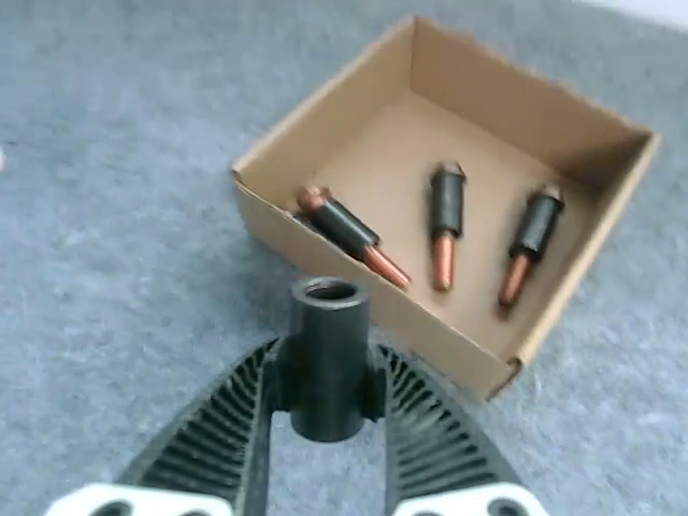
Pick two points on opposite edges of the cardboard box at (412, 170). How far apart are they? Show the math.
Actual size ≈ 15.3 cm
Edges: (302, 102), (581, 275)
Size in the image = √((581 - 302)² + (275 - 102)²) = 328 px
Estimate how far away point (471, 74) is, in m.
0.286
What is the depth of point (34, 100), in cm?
30.7
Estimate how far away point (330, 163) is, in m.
0.290
